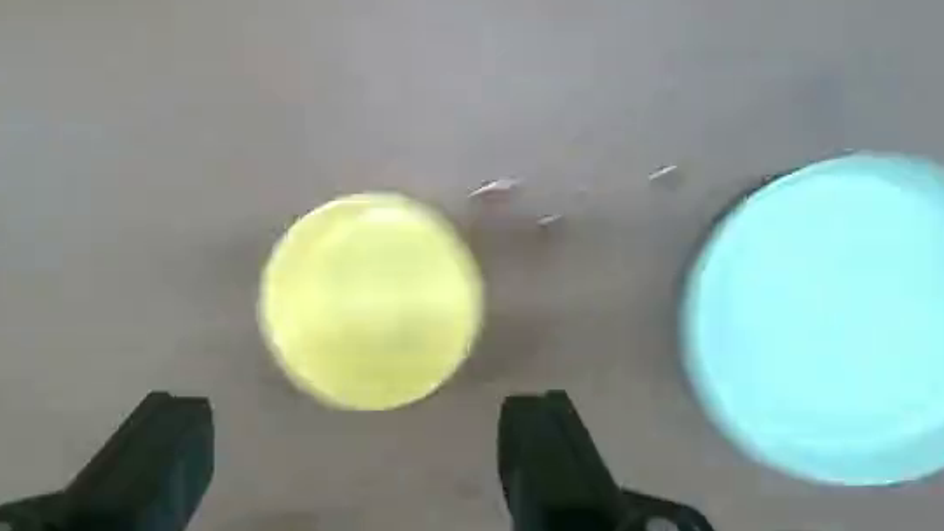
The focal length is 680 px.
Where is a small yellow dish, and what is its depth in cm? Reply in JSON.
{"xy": [369, 301], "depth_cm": 40.8}
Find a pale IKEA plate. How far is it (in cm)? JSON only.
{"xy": [827, 318], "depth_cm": 38.3}
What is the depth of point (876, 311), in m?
0.380
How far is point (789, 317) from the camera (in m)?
0.385
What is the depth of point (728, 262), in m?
0.385
